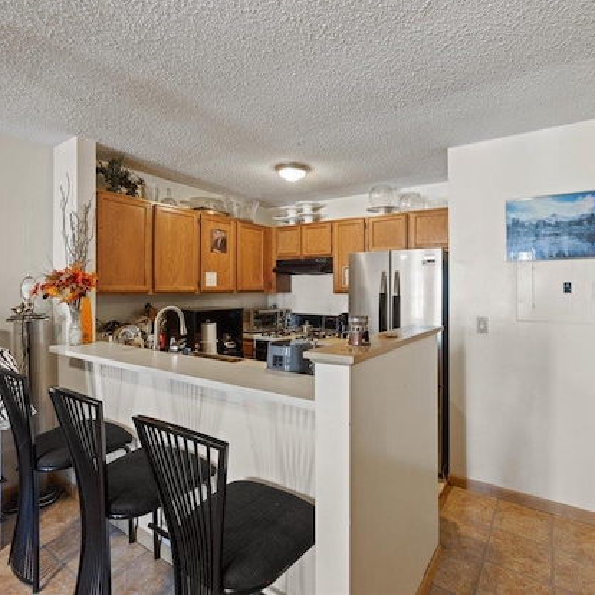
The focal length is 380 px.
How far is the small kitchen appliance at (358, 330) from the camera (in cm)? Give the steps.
Edge pixels: (358, 314), (358, 346)
True size ≈ 11.8 cm
Size in the image = 346 - 314 = 32 px
Depth = focal length · true size / size in the image = 380 · 11.8 / 32 = 140.1 cm
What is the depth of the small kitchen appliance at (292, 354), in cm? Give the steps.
Edge pixels: (267, 346), (313, 346)
True size ≈ 21.3 cm
Size in the image = 313 - 267 = 46 px
Depth = focal length · true size / size in the image = 380 · 21.3 / 46 = 176.0 cm
